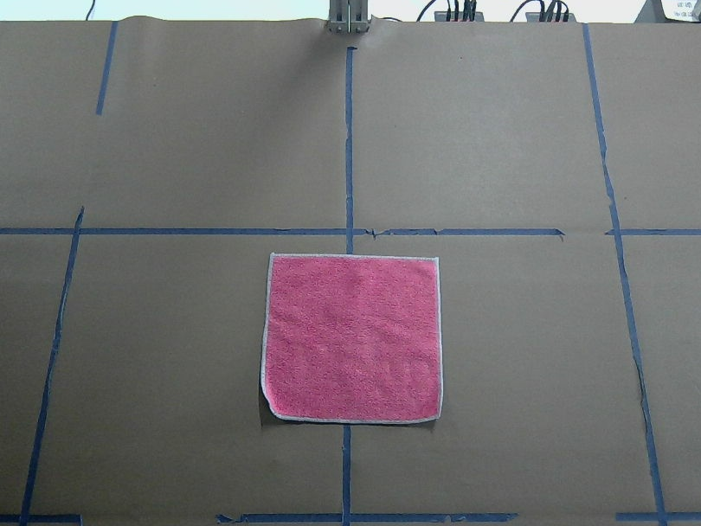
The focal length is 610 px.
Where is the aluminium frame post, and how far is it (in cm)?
(348, 11), 99.0 cm
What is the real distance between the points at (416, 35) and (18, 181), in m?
0.683
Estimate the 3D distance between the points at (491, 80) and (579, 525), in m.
0.690
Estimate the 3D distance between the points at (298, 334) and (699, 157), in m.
0.680
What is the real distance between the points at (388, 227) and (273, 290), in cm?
19.3
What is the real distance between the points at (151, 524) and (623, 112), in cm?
92.6
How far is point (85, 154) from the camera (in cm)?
93.7
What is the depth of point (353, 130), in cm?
96.2
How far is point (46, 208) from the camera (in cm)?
90.3
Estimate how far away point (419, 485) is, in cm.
76.8
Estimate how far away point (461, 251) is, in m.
0.889
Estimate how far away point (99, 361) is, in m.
0.822
